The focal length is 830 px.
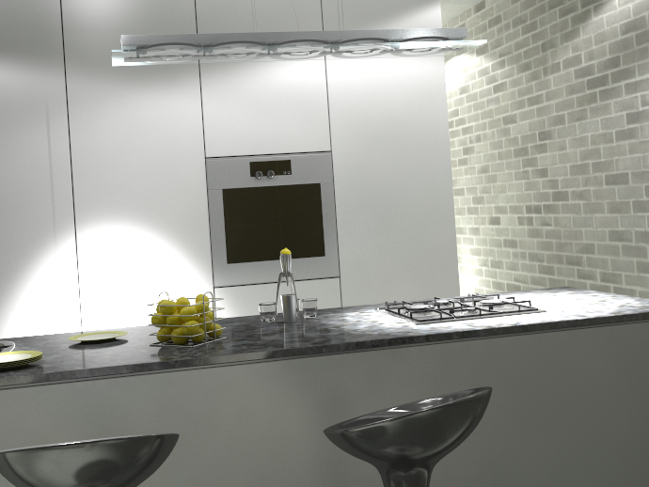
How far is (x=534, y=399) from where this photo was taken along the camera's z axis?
285 cm

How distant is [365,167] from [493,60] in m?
2.47

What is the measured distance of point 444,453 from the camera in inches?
84.5

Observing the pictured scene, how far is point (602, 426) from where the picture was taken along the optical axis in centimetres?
291

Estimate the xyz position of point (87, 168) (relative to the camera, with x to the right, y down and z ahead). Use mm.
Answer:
(-1241, -390, 4304)

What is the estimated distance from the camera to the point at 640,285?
16.4ft

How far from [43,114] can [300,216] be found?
146 cm

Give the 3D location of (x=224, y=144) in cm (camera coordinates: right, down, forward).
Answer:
(-54, -54, 447)

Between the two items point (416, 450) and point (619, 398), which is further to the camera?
point (619, 398)

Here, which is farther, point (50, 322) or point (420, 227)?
point (420, 227)

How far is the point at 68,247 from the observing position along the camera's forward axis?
4.29 metres

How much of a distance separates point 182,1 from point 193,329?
228 centimetres

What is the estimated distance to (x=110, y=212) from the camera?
14.2ft

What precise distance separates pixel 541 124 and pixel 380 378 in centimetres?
375

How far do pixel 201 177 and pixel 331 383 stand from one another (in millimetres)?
2055

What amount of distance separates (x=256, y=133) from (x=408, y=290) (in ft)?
4.02

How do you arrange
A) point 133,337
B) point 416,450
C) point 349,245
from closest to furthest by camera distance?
1. point 416,450
2. point 133,337
3. point 349,245

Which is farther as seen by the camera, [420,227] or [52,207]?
[420,227]

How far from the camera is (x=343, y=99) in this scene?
15.2ft

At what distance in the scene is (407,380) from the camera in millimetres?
2739

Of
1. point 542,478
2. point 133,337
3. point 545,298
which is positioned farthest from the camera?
point 545,298

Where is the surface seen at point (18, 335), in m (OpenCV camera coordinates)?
(-1.57, 0.47, 4.25)

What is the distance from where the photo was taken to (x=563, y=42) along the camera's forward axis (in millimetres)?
5574
